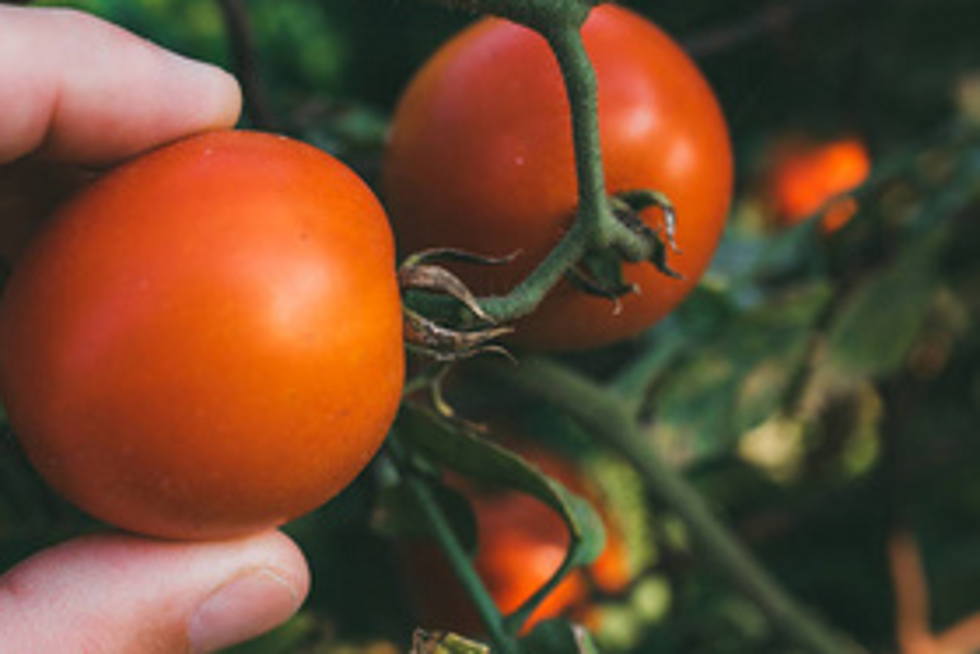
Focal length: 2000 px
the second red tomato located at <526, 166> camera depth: 282 millimetres
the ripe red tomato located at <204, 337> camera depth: 251 millimetres
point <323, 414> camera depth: 254 millimetres
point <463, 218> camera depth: 289 millimetres
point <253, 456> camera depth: 253 millimetres
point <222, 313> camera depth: 251 millimetres
